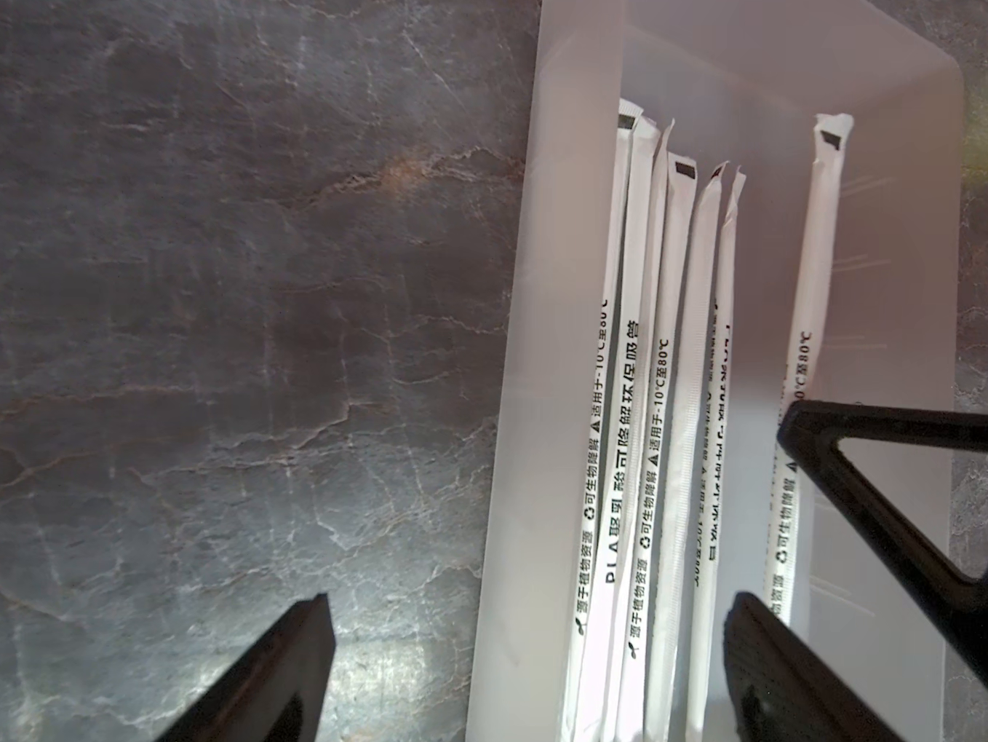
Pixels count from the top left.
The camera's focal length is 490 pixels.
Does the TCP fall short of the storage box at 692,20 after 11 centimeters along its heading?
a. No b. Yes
b

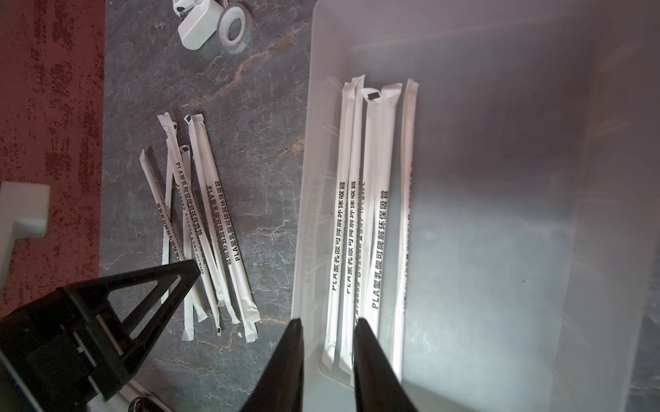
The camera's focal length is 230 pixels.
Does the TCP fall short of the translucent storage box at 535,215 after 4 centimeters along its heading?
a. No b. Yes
b

